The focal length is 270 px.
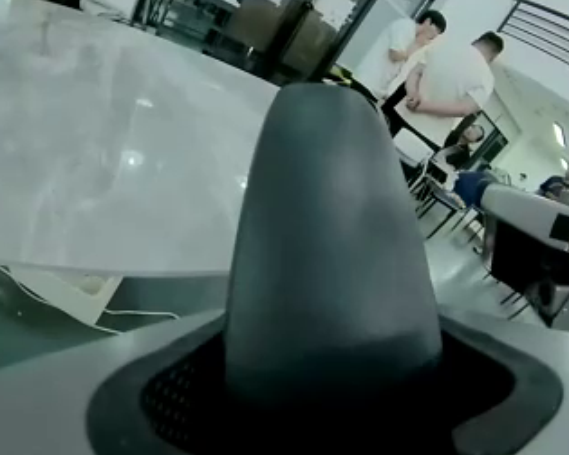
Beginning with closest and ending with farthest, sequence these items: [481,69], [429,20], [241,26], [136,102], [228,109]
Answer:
[136,102], [228,109], [481,69], [429,20], [241,26]

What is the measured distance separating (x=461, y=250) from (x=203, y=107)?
3170mm

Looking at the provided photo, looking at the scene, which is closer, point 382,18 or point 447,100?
point 447,100

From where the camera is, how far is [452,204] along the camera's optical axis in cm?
226.0

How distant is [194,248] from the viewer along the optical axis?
26.1 centimetres

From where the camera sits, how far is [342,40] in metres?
3.13

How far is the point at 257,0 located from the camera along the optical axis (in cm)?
254.2

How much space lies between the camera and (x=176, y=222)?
26.9 cm

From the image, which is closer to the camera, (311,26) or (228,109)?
(228,109)

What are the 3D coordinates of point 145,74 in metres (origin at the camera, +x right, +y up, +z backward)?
(-0.267, 0.270, -0.436)

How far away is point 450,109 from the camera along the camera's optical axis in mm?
1373

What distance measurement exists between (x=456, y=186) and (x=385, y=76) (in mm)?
1337

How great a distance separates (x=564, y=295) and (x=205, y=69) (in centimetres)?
76.4

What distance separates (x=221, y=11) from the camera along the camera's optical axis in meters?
2.59

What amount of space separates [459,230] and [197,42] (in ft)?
13.43

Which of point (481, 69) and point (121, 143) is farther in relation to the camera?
point (481, 69)

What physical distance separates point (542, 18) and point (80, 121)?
5.66 m

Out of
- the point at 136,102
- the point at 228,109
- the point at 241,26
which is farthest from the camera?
the point at 241,26

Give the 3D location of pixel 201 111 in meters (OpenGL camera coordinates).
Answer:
(-0.151, 0.200, -0.447)

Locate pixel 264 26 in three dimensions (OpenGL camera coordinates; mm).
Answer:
(-315, 2443, -2798)

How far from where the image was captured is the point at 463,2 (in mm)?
2633

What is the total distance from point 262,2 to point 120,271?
11.713 ft

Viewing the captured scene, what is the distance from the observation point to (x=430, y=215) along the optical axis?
8.973 feet
